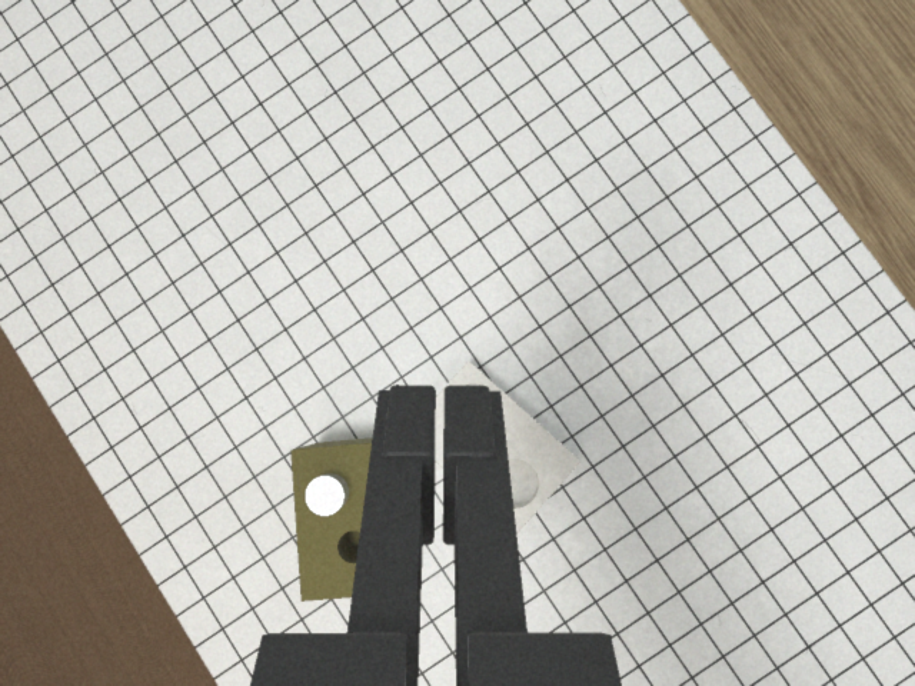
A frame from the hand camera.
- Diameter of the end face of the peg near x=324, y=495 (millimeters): 21
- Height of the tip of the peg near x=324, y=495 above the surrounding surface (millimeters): 13
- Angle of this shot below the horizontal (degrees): 85
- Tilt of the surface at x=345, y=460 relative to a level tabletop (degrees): 0
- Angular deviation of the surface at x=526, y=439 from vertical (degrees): 90
